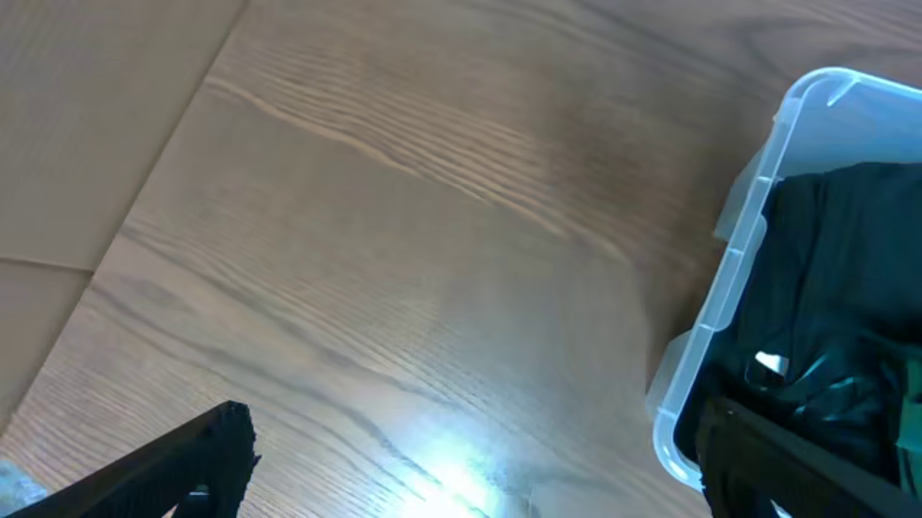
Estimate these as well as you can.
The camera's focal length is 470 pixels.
How does the arm need to move the fingertips, in the gripper frame, to reach the container near x=850, y=114? Roughly is fine.
Right 0.27m, up 0.02m and forward 0.26m.

The black garment near x=830, y=304 - right of the hand or not? (yes/no)
Yes.

if the hand moves 0.1m straight ahead, does it still fall short of the black garment near x=830, y=304
(yes/no)
Yes.

